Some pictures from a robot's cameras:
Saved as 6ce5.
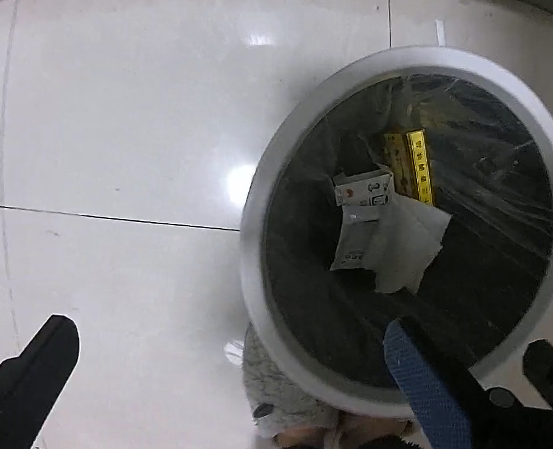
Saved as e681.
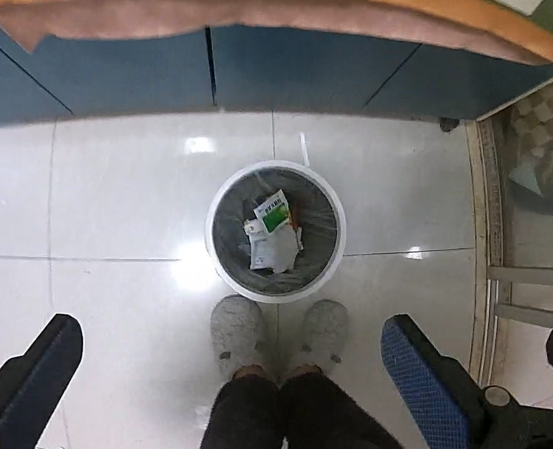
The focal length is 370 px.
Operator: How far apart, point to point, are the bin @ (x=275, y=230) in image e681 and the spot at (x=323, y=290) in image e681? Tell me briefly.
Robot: Around 9.2 inches.
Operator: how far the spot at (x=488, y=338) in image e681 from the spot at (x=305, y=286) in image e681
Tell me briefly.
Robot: 28.9 inches
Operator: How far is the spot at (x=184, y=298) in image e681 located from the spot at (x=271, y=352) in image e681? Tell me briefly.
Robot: About 9.8 inches, straight-line.
